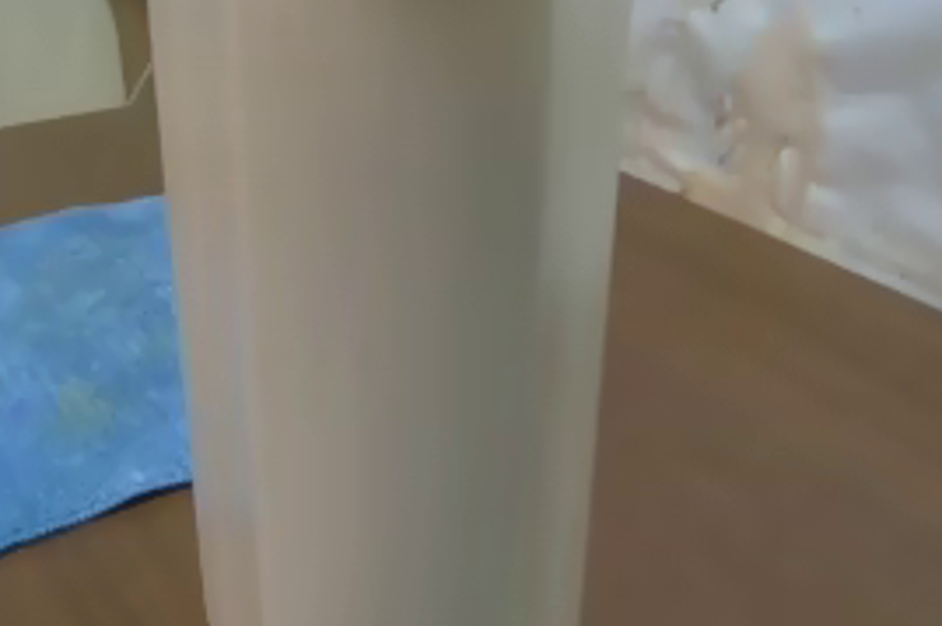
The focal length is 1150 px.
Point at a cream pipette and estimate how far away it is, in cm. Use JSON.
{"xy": [379, 386], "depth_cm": 6.0}
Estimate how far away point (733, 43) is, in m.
0.621
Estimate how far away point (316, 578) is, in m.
0.065
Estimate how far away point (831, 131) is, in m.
0.581
